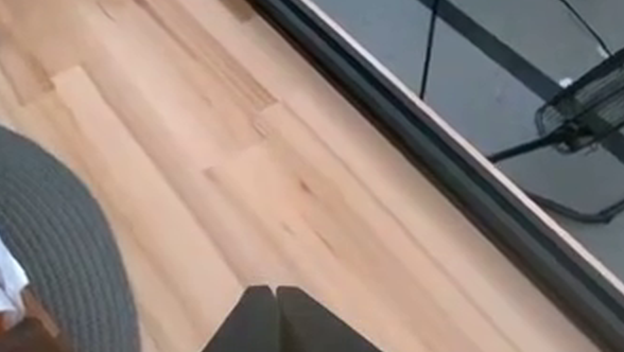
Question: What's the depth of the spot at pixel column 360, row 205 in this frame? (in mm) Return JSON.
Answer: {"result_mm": 363}

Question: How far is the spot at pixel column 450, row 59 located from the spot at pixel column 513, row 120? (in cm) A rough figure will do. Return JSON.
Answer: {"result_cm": 24}

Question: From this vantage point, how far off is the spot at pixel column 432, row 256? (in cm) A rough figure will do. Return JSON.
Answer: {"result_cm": 35}

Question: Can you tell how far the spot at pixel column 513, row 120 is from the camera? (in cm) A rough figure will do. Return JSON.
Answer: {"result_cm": 157}

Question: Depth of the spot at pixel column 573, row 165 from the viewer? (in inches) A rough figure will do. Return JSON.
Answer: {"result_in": 59}

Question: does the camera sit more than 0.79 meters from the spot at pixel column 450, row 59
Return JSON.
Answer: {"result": true}

